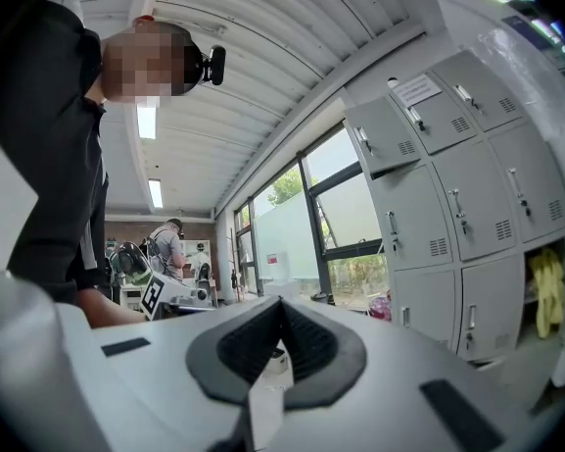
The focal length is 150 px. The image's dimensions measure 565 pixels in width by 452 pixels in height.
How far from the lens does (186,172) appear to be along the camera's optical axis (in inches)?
102.09

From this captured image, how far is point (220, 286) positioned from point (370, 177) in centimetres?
478.0

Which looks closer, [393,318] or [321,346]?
[321,346]

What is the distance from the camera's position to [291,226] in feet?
7.922

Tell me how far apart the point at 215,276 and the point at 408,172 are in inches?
191.06

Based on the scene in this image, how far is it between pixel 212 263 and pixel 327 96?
4744mm

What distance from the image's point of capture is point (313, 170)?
6.827 feet

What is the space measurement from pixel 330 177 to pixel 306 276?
4.682 ft

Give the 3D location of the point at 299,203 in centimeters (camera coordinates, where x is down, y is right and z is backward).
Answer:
(-35.1, 25.7, -227.6)

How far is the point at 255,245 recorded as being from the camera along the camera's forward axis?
3336 mm

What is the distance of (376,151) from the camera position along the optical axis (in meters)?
0.588

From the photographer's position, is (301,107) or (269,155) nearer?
(301,107)

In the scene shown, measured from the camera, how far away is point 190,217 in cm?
415.5

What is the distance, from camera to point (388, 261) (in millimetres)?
605

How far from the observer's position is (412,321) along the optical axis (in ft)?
1.555

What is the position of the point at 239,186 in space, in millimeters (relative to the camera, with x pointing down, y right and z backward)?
(-890, -984, -3264)

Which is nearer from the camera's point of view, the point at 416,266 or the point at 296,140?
the point at 416,266

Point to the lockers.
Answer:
(448, 208)
